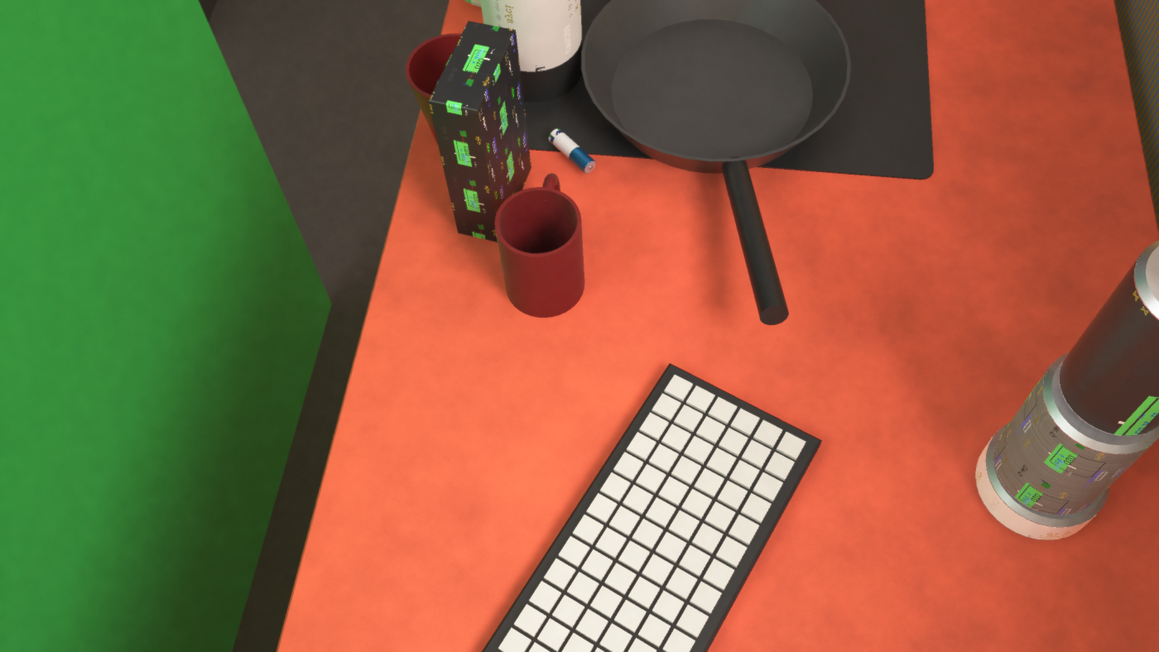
| the battery seen at <572, 151> camera range (centimetres) | 94.1 |
| camera depth of the pan seen at <719, 95> (centimetres) | 98.1 |
| direct distance the battery seen at <572, 151>–the pan seen at <719, 95> (centimetres) | 15.3 |
| distant one of the mug seen at <541, 232>, the spot at <786, 583> | mug seen at <541, 232> |
| nearer to lens (the spot at <111, 624> / the box seen at <482, 127>) | box seen at <482, 127> |
| the spot at <722, 396> camera range (centimetres) | 81.2 |
| z offset the spot at <690, 68> from the spot at <563, 461> (centimetres) | 19.6 |
